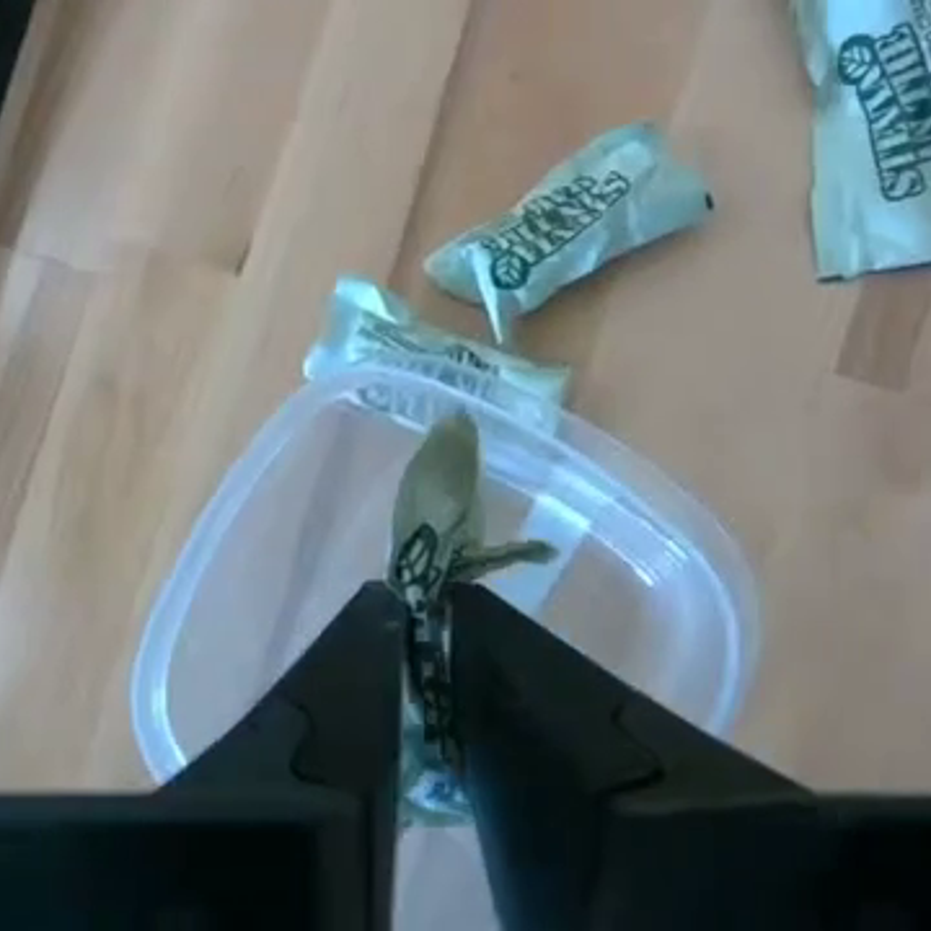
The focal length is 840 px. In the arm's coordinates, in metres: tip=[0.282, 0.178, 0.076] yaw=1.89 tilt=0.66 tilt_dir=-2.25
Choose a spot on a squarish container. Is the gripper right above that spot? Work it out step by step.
Squarish container: at (642, 596)
Spot straight below the gripper: (533, 625)
Gap right in the picture ~ 0.022 m
Gap up in the picture ~ 0.005 m
Picture right, in the arm's axes = (cos(yaw), sin(yaw)) = (cos(1.89), sin(1.89)) = (-0.314, 0.949)
Picture up, in the arm's axes = (-sin(yaw), cos(yaw)) = (-0.949, -0.314)
Move = gap right * picture right + gap up * picture up = 0.022 * (-0.314, 0.949) + 0.005 * (-0.949, -0.314) = (-0.012, 0.019) m
Goal = tip + move = (0.282, 0.178) + (-0.012, 0.019) = (0.270, 0.197) m
Length of the move = sqrt((-0.012)**2 + 0.019**2) = 0.022 m
Lined up (within 0.02 m)? 0.022 >= 0.02, so no
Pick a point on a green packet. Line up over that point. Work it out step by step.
Green packet: at (919, 184)
Spot straight below the gripper: (533, 625)
Gap right in the picture ~ 0.075 m
Gap up in the picture ~ 0.076 m
Picture right, in the arm's axes = (cos(yaw), sin(yaw)) = (cos(1.89), sin(1.89)) = (-0.314, 0.949)
Picture up, in the arm's axes = (-sin(yaw), cos(yaw)) = (-0.949, -0.314)
Move = gap right * picture right + gap up * picture up = 0.075 * (-0.314, 0.949) + 0.076 * (-0.949, -0.314) = (-0.096, 0.047) m
Goal = tip + move = (0.282, 0.178) + (-0.096, 0.047) = (0.186, 0.225) m
Length of the move = sqrt((-0.096)**2 + 0.047**2) = 0.107 m
Lined up to begin with (within 0.02 m)? 0.107 >= 0.02, so no
